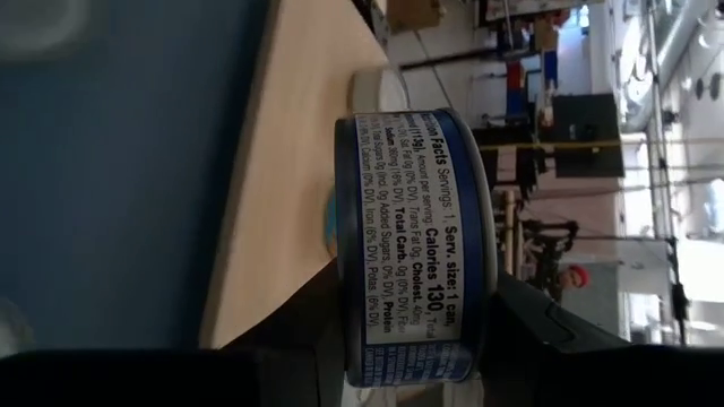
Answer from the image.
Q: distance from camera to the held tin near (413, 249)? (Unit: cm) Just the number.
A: 8.0
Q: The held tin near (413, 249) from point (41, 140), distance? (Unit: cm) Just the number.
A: 19.4
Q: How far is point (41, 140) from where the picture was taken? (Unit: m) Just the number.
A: 0.173
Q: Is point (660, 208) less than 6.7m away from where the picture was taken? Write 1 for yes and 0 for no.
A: 1
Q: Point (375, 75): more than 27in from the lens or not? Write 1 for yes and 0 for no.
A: 0
